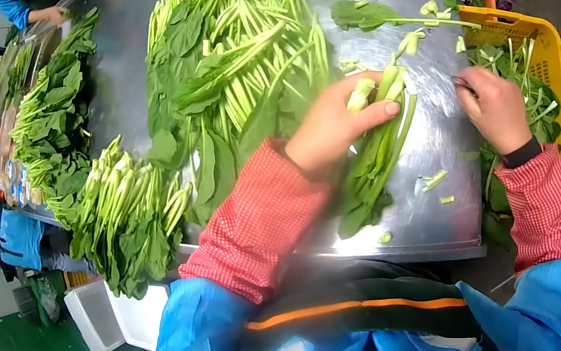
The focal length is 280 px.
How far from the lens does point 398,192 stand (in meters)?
0.497

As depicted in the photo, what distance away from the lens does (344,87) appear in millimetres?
273

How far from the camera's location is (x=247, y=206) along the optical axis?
0.952ft

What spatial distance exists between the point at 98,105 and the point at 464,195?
3.516 feet

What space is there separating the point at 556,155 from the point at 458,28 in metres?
0.374

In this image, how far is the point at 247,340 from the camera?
0.788 ft

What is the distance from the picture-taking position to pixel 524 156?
10.03 inches

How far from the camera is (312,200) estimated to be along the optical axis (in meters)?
0.289

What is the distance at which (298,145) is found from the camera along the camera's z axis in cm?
28.5

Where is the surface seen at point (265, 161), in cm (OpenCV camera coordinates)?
(-1.5, -1.4, 28.5)

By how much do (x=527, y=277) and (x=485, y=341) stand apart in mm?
117

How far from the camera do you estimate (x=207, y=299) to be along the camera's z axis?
0.931 feet

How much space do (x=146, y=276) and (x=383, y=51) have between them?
2.409 ft

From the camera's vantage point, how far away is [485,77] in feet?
0.825

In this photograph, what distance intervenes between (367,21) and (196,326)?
1.904ft

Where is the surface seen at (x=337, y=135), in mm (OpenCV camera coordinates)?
(55, -38, 269)

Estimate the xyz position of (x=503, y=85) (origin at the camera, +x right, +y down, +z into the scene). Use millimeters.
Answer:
(249, -103, 236)

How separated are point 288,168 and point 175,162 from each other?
0.419m
